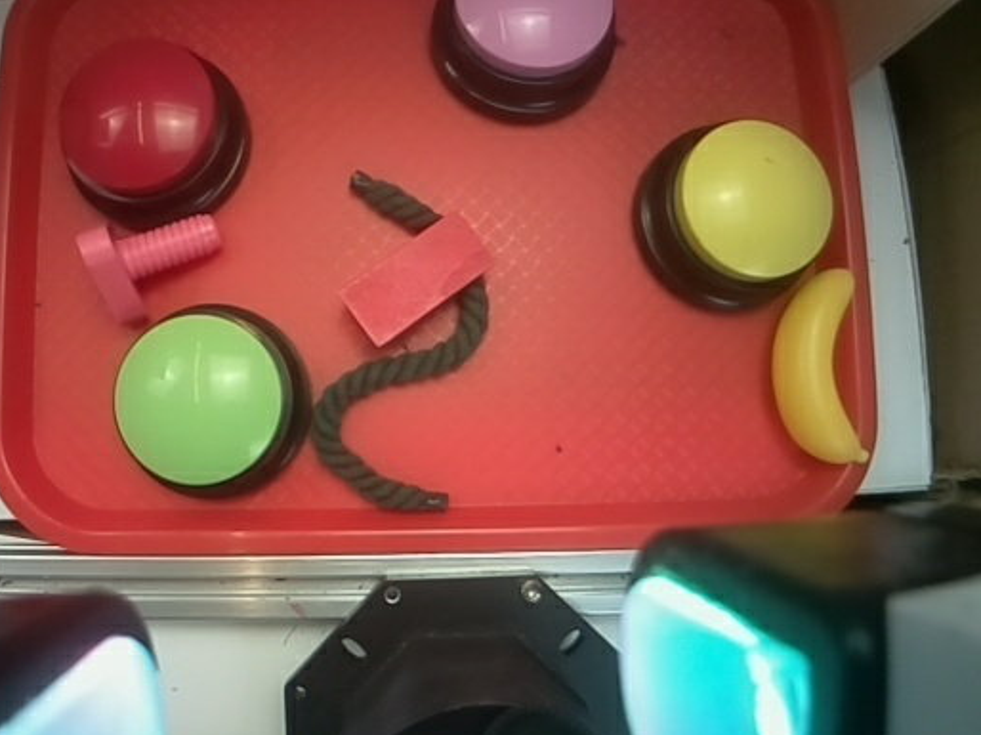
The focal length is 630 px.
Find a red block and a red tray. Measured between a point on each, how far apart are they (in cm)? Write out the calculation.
Red block: at (417, 281), depth ≈ 27.0 cm
Red tray: at (588, 453), depth ≈ 29.0 cm
Offset in the image plane ≈ 11.0 cm
Depth offset = 29.0 − 27.0 = 2.0 cm
Total distance = √(offset in the image plane² + depth offset²) = √(11.0² + 2.0²) = 11.2 cm
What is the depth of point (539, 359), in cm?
29.1
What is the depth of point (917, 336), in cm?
29.8
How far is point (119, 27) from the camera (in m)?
0.295
